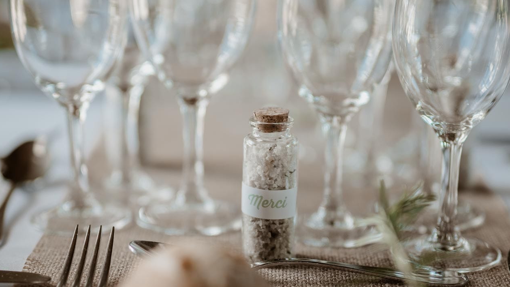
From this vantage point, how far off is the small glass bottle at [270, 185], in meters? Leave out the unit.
0.547
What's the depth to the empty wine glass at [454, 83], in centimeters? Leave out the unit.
53.4
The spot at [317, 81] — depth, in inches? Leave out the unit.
23.2
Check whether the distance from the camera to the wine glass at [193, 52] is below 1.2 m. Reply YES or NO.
YES
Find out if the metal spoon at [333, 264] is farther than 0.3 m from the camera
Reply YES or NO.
YES
